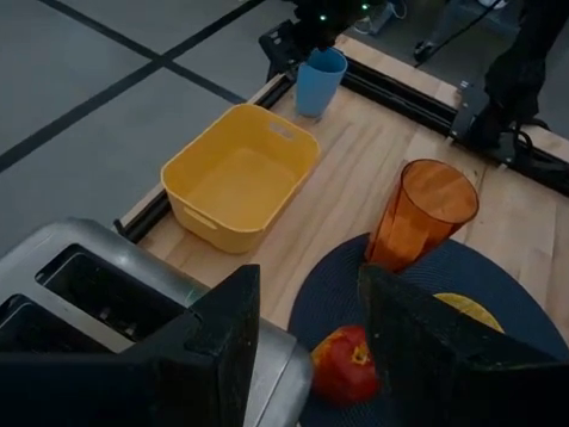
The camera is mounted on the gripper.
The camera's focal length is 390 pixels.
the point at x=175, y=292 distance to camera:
0.9 feet
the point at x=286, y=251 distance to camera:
1.7 feet
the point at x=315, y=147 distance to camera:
1.8 feet
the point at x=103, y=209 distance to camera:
4.9 feet
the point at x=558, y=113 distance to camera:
8.4 feet
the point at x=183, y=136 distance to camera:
5.9 feet
